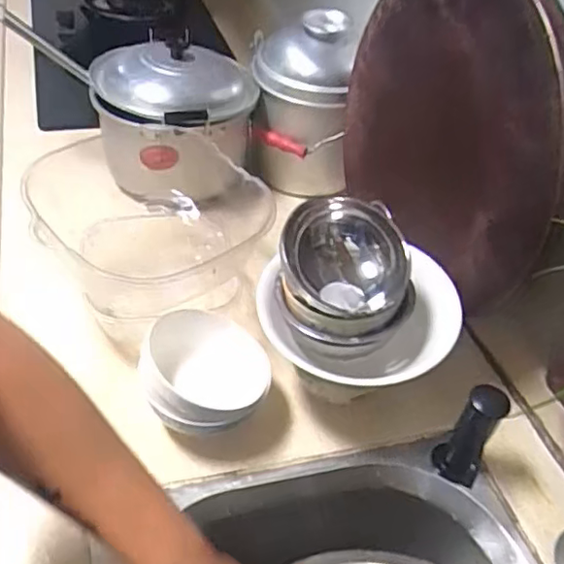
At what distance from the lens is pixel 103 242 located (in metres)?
0.732

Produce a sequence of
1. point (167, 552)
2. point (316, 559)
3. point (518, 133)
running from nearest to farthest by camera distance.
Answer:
point (167, 552), point (316, 559), point (518, 133)

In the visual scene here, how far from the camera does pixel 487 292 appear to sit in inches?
25.14

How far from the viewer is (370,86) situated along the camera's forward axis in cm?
83.3

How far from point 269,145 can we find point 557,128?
0.501 meters

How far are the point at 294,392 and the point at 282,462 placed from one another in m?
0.091

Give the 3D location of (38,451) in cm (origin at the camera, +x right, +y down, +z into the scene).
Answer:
(-14.4, 10.0, 35.2)

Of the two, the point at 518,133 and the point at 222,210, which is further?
the point at 222,210

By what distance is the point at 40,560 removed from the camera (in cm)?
49.4

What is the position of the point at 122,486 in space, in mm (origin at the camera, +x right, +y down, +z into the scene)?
(-100, 129, 377)

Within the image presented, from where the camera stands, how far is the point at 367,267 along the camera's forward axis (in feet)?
1.960

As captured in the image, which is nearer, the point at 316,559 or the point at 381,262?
the point at 316,559

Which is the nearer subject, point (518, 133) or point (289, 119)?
point (518, 133)

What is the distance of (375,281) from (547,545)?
304 mm

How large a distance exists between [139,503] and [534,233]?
409 mm

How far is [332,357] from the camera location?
0.603 meters

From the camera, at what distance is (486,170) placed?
616 millimetres

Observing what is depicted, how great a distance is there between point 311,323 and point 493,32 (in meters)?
0.311

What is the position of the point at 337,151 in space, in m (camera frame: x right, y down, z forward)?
(0.083, -0.197, 0.939)

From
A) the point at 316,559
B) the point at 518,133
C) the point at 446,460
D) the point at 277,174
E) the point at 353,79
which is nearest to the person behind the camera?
the point at 316,559

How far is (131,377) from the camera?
672 mm

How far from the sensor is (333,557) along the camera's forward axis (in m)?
0.503

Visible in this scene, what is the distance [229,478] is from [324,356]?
15.3cm
